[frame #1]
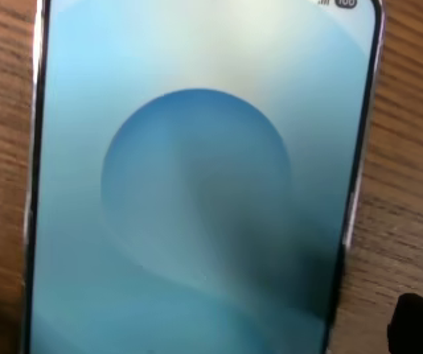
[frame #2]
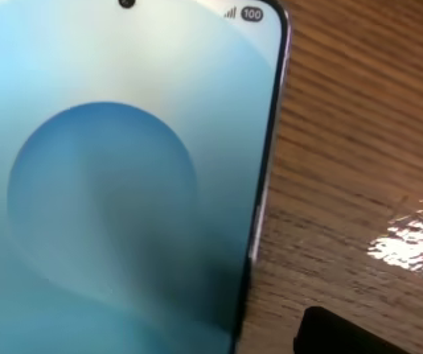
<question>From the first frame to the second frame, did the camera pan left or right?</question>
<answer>right</answer>
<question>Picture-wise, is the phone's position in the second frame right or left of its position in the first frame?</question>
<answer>left</answer>
